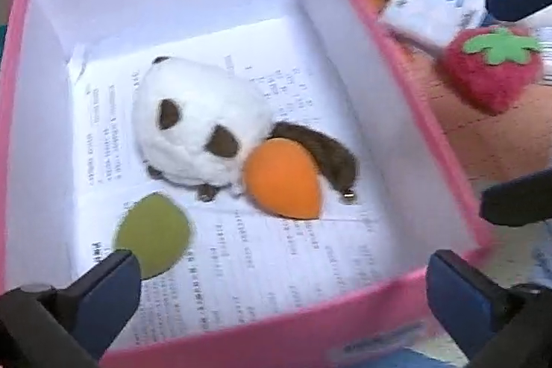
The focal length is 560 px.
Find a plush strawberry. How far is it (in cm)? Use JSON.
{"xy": [491, 66], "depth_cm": 34.7}
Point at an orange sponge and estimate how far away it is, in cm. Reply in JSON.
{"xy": [283, 182], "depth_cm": 31.6}
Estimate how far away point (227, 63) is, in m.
0.421
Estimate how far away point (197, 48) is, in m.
0.435
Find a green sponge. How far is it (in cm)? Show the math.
Location: (152, 234)
Endpoints: (129, 208), (178, 261)
Span in pixels = √((178 - 129)² + (261 - 208)²) = 72 px
True span ≈ 4.2 cm
Distance from the camera = focal length · true span / span in pixels = 560 · 4.2 / 72 = 32.7 cm
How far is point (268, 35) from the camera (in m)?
0.435
